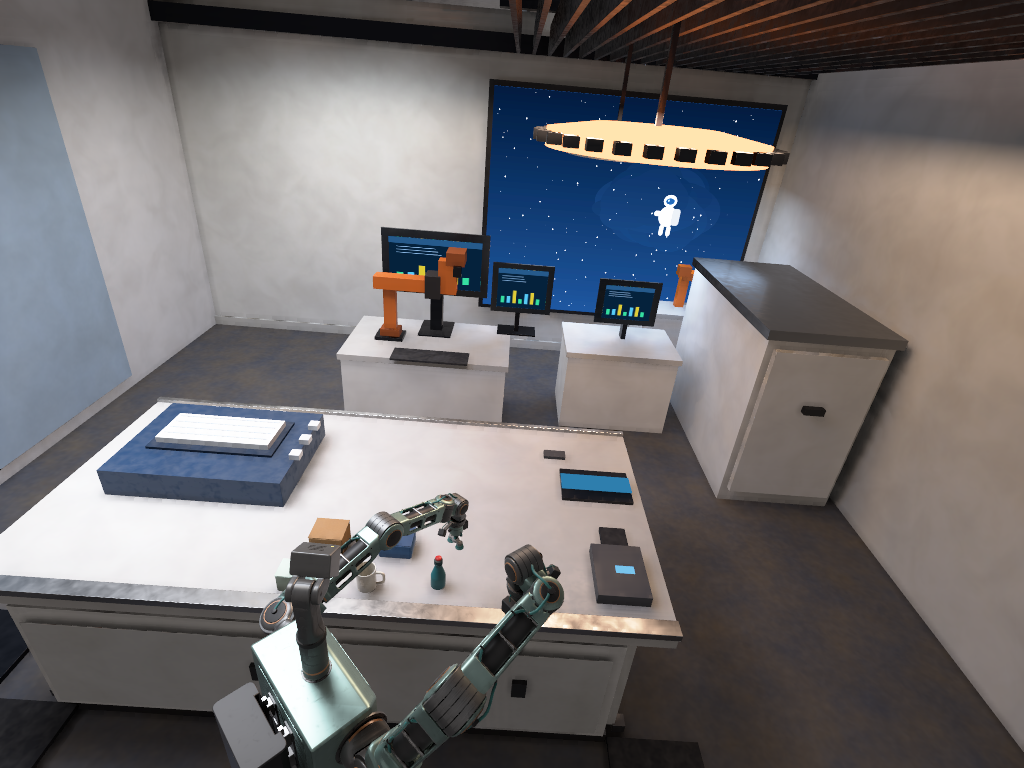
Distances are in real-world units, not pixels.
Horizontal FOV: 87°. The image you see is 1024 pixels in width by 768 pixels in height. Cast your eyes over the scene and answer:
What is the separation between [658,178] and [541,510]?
13.150 feet

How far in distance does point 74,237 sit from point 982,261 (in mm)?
6134

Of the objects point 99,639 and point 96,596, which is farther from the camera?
point 99,639

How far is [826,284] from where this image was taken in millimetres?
4533

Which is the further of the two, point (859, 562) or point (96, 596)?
point (859, 562)

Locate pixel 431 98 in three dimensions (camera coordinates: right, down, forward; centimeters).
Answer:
(-77.2, -273.6, 514.1)

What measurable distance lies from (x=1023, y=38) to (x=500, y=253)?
4205 millimetres

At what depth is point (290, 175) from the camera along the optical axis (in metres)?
5.496

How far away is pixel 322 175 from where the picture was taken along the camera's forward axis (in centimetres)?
549.0

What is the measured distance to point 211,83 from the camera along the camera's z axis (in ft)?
16.780

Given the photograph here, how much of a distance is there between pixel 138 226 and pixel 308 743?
5.212 metres

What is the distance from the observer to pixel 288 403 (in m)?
4.873

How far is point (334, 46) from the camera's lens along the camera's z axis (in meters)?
4.953

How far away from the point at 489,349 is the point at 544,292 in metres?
0.691

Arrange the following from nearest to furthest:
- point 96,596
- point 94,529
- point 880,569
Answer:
1. point 96,596
2. point 94,529
3. point 880,569

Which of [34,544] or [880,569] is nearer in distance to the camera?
[34,544]

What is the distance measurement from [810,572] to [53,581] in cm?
403.6

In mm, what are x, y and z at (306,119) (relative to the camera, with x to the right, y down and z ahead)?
(-2010, -2588, 5247)

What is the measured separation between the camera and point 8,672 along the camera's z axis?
256.4cm

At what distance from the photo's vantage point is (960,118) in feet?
10.765

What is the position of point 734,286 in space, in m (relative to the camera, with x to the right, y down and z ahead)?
(1.764, -0.773, 4.252)

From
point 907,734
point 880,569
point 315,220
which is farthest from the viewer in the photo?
point 315,220

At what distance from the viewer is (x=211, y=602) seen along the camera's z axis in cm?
199.4
